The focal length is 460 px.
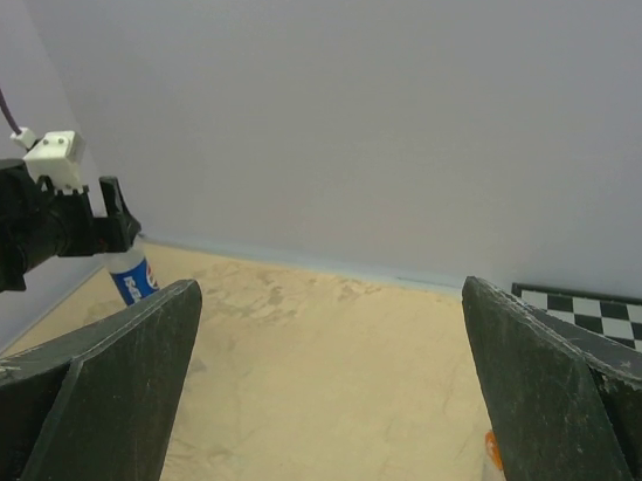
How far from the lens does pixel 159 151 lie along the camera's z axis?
0.88 m

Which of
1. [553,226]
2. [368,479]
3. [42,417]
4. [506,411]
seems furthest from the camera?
[553,226]

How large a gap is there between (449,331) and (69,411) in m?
0.66

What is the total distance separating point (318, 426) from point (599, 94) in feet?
1.74

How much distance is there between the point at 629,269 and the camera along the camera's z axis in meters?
0.64

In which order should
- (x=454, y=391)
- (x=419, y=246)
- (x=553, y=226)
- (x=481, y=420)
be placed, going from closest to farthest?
(x=481, y=420) → (x=454, y=391) → (x=553, y=226) → (x=419, y=246)

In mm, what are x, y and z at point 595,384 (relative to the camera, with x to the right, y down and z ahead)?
(45, 23, 74)

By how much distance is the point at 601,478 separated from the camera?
0.07 meters

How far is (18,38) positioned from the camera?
0.80 meters

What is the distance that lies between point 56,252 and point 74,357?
0.52 metres

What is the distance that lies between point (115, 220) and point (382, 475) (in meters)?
0.45

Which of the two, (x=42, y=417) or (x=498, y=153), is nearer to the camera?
(x=42, y=417)

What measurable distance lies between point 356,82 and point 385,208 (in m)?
0.21

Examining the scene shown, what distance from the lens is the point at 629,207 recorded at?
589 mm

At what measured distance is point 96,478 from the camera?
0.291 ft

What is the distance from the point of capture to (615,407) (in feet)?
0.22

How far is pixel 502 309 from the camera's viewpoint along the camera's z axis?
0.373ft

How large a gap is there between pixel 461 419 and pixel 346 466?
152mm

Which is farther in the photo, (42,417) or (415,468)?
(415,468)

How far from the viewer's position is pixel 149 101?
2.678ft

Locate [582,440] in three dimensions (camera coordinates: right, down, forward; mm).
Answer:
(45, 34, 77)

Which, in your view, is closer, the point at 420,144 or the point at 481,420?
the point at 481,420

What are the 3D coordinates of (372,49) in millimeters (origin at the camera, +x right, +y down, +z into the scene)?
(69, -255, 608)
